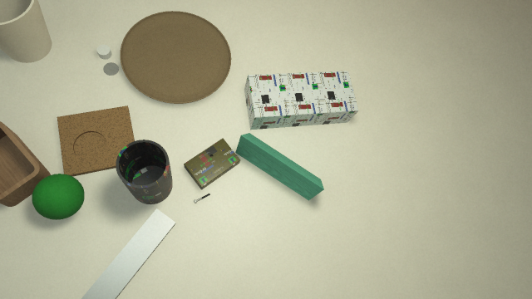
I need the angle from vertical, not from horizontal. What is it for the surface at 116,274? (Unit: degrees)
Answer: 90 deg
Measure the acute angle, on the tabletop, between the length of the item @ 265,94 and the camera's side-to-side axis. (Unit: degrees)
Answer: 9 deg
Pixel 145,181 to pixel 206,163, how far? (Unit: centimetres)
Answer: 9 cm
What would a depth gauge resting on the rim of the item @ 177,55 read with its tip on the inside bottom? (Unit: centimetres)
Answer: 1 cm
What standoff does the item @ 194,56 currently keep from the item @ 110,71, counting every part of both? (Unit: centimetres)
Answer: 1 cm
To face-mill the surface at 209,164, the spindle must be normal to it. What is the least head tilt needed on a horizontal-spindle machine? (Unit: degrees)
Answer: 90 deg
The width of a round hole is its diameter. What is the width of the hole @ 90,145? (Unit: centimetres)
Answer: 4 cm
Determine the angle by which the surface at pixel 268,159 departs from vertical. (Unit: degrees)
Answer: 1 deg
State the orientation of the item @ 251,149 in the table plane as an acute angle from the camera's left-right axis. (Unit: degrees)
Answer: 32 deg
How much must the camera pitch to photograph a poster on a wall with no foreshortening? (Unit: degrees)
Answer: 67 deg
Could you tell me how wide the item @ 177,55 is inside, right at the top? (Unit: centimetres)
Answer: 17 cm
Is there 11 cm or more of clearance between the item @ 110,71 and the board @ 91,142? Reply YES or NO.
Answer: NO
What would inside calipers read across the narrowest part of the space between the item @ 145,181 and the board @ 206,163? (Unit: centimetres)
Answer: 2 cm
